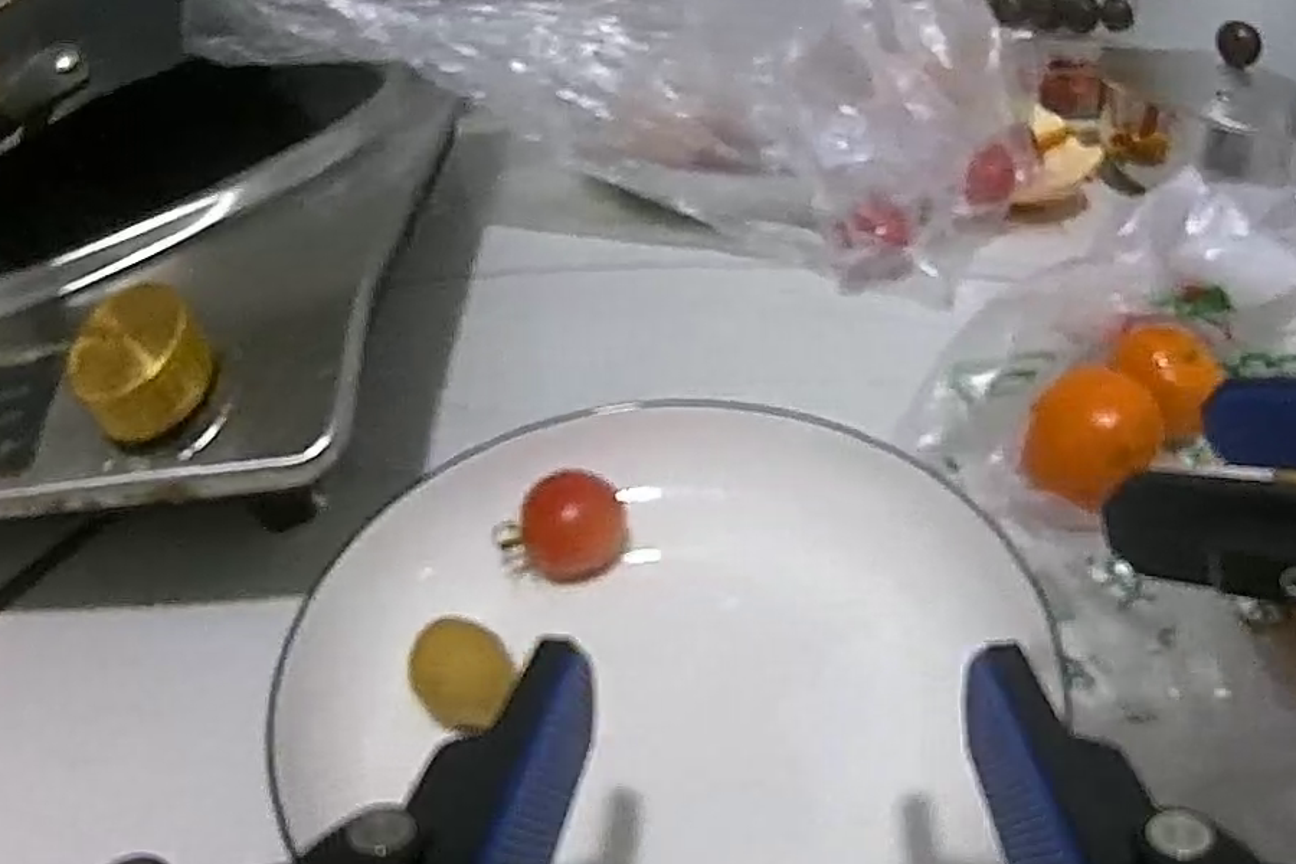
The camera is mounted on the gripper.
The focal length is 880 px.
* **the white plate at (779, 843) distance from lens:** 17.4cm
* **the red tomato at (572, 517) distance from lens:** 22.2cm
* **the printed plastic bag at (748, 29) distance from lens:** 33.3cm
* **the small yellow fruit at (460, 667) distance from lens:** 18.4cm
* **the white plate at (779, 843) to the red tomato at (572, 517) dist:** 9.7cm
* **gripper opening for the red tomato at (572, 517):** 2.8cm
